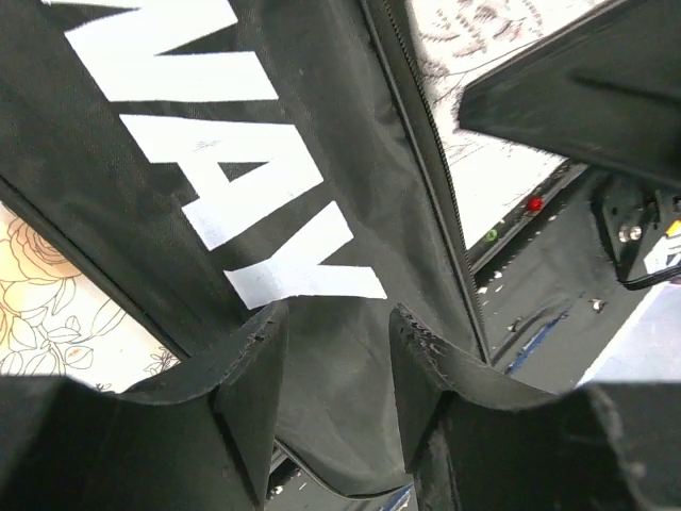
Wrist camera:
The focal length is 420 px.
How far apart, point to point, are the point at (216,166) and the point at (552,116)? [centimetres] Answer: Roughly 10.8 cm in a straight line.
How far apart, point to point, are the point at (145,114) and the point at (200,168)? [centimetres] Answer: Roughly 2.3 cm in a straight line.
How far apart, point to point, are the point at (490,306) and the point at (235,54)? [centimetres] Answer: Roughly 18.8 cm in a straight line.
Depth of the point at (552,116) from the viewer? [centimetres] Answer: Maybe 12.5 cm.
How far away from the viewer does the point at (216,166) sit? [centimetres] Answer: That's 14.0 cm.
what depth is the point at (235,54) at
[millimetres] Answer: It's about 136 mm away.
